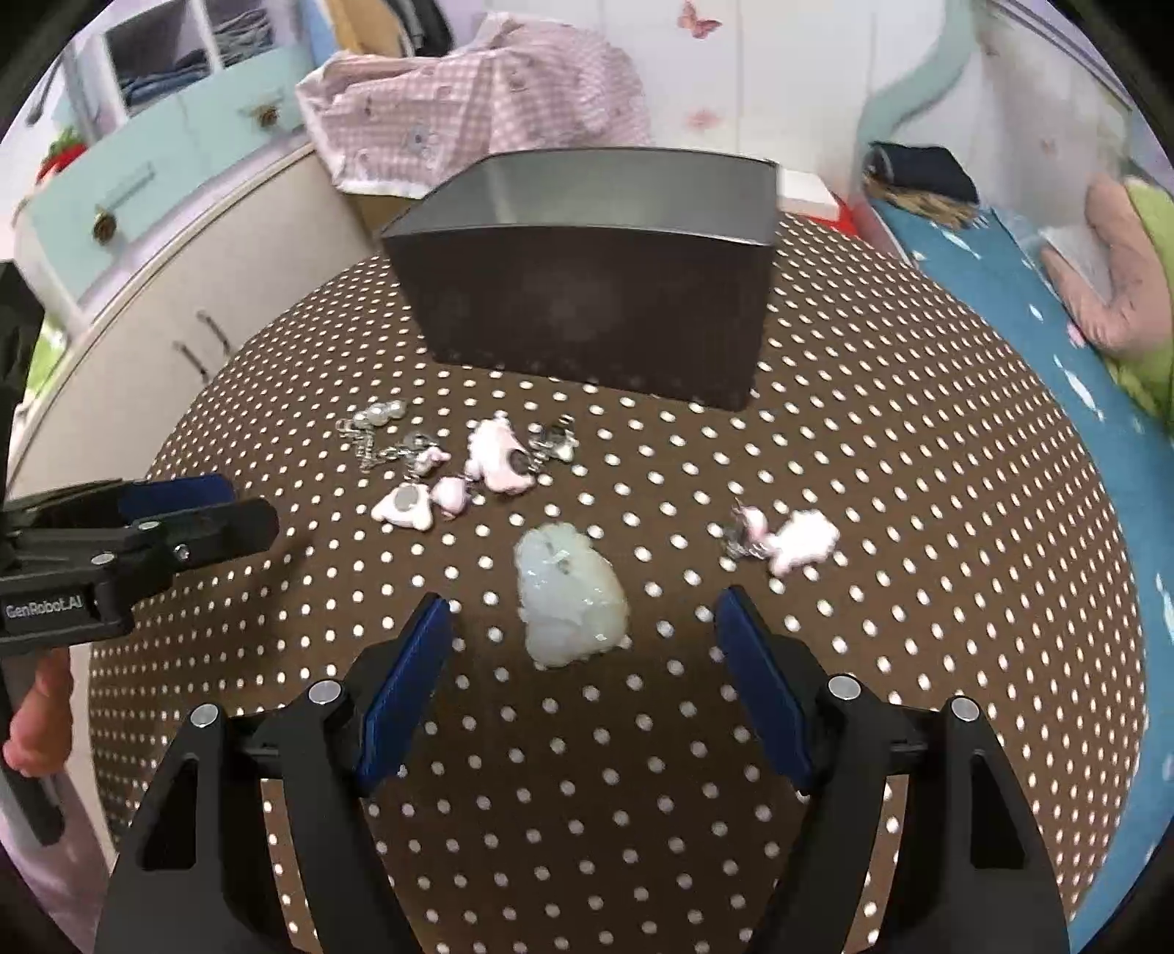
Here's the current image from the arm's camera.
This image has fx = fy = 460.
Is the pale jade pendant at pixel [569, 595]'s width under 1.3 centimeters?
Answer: no
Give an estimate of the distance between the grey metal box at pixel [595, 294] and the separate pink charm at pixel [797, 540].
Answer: 9.8 centimeters
